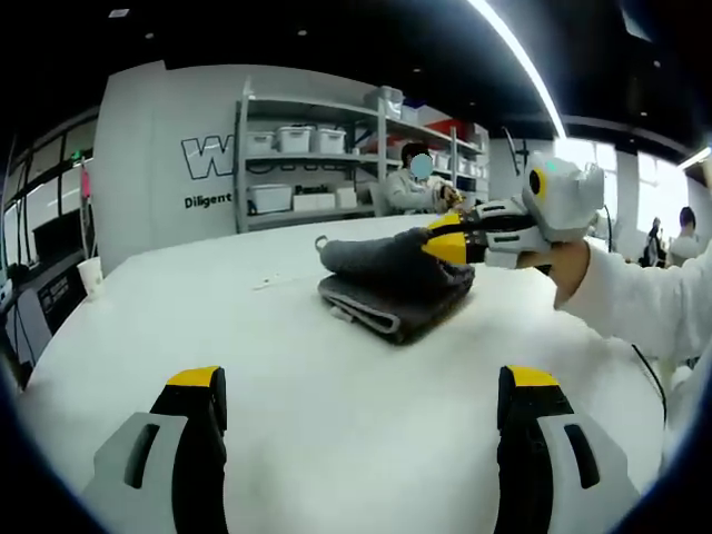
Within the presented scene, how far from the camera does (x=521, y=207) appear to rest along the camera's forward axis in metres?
0.210

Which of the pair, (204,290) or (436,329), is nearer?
(436,329)

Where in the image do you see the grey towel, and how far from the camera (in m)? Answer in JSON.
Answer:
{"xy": [394, 284], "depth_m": 0.279}

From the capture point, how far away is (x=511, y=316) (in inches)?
10.44

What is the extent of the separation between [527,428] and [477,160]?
5.655 meters

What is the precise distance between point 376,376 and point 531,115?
5.616 m

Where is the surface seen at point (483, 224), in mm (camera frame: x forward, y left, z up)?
(225, -131, 45)

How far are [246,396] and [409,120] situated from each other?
331.9 cm

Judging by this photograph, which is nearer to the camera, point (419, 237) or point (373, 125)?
point (419, 237)

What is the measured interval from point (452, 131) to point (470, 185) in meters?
1.823

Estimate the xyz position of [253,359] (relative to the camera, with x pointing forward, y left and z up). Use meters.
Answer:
(0.199, 0.104, -0.090)

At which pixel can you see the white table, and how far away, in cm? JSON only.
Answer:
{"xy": [299, 379], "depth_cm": 18.1}

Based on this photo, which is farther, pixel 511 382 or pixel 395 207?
pixel 395 207

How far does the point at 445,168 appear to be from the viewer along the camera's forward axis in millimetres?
3289

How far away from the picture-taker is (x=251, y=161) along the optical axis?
213.4 cm

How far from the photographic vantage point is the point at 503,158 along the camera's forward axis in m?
5.004

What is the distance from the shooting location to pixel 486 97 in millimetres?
2841

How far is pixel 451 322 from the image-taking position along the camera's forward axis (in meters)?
0.266

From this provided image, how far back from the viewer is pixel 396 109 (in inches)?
96.34
